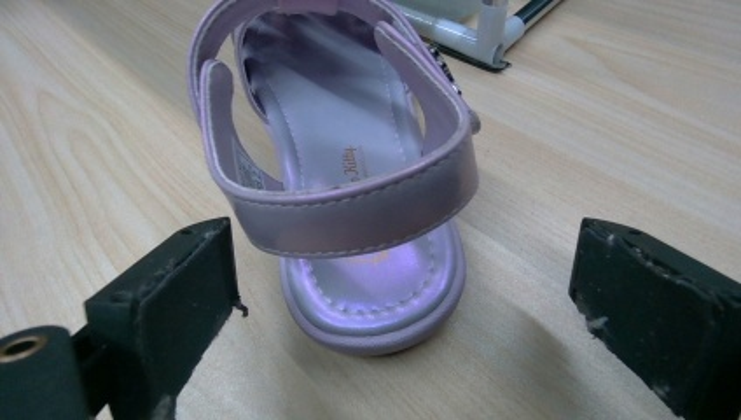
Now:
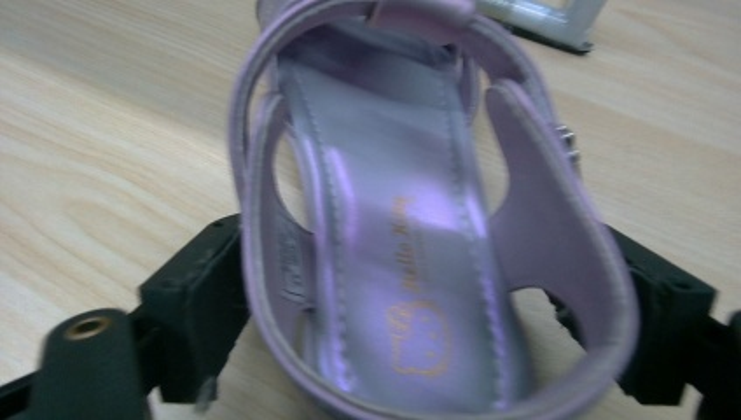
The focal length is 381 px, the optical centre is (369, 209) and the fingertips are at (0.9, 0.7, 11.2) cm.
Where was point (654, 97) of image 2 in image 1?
[549, 114]
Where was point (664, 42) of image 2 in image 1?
[597, 68]
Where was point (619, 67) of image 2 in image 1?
[529, 85]
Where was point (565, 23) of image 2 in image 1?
[475, 41]
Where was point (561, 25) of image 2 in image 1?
[472, 42]
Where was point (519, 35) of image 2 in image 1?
[444, 53]
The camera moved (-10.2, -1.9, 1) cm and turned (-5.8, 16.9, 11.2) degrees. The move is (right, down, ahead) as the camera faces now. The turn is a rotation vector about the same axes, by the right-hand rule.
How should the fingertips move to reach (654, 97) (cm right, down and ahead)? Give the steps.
In image 1: (549, 114)
Lens distortion: small
Without the rotation = (549, 114) rotated by (5.8, -16.9, -11.2) degrees = (406, 60)
Disparity in x = 406 − 654 = -248 px
Pixels from centre = 406 − 369 = 37 px
Depth = (focal length × move right − pixels from centre × move ahead) / disparity = (381 × (-10.2) − 37 × 1) / (-248) = (-3886.2 − 37) / (-248) = -3923.2 / (-248) = 15.8 cm
Right of the camera = (x − centre x) × depth / focal length = (654 − 369) × 15.8 / 381 = 11.8 cm
Down from the camera = (y − centre y) × depth / focal length = (97 − 209) × 15.8 / 381 = -4.6 cm
Offset = (right, down, depth) − fingertips = (11.8, -4.6, 15.8) − (0.9, 0.7, 11.2) = (10.9, -5.3, 4.6) cm
Would closing now pinch that exact spot? no
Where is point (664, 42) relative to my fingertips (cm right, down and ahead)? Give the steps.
In image 1: (597, 68)
Lens distortion: small
Without the rotation = (597, 68) rotated by (5.8, -16.9, -11.2) degrees = (439, 12)
Disparity in x = 439 − 664 = -225 px
Pixels from centre = 439 − 369 = 70 px
Depth = (focal length × move right − pixels from centre × move ahead) / disparity = (381 × (-10.2) − 70 × 1) / (-225) = (-3886.2 − 70) / (-225) = -3956.2 / (-225) = 17.6 cm
Right of the camera ≈ 13.8 cm
Down from the camera ≈ -7.8 cm
Offset = (right, down, depth) − fingertips = (13.8, -7.8, 17.6) − (0.9, 0.7, 11.2) = (12.9, -8.5, 6.4) cm
Would closing now pinch that exact spot? no
